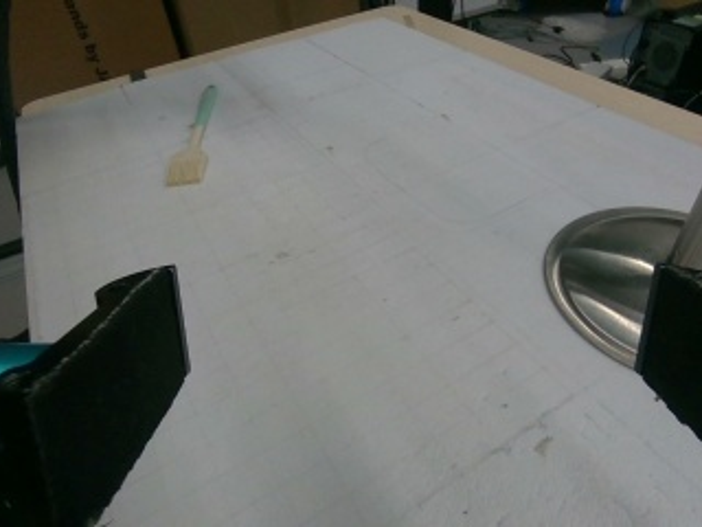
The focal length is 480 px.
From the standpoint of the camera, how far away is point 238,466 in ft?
0.744

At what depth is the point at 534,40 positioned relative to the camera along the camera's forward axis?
2.262m

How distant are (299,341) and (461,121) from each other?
0.935 feet

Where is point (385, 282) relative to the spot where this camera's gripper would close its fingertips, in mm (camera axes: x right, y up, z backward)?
(11, -6, -194)

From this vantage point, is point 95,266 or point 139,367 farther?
point 95,266

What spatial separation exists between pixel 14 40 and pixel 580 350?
200.0 centimetres

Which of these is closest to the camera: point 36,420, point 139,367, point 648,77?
point 36,420

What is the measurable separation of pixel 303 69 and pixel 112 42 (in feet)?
4.983

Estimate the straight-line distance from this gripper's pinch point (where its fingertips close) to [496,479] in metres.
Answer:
0.144

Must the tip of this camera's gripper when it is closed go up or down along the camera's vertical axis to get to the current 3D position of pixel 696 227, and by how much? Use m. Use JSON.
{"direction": "up", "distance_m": 0.026}

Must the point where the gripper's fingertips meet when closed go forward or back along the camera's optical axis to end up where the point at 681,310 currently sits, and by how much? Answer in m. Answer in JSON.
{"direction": "back", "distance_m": 0.031}

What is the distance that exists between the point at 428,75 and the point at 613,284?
34.9 centimetres

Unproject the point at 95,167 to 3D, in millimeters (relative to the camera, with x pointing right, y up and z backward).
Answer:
(-240, 90, -451)

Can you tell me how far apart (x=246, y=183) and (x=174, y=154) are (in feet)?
0.314

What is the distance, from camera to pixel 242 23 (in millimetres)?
1823

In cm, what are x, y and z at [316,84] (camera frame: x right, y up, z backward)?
(-3.9, 20.5, -54.6)

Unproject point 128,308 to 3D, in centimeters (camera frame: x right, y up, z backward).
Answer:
(-3.5, -0.7, -7.5)

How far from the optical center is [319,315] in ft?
0.955

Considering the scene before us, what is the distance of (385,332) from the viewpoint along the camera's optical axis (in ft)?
0.908

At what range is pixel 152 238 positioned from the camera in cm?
36.3

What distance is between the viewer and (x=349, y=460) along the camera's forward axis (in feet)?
0.734

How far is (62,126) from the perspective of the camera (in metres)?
0.528

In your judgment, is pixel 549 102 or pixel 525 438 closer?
pixel 525 438

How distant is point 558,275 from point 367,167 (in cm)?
18.5

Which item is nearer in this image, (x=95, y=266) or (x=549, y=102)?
(x=95, y=266)

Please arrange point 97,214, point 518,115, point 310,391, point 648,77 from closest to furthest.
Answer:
point 310,391
point 97,214
point 518,115
point 648,77

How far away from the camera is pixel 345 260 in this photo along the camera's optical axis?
325 mm
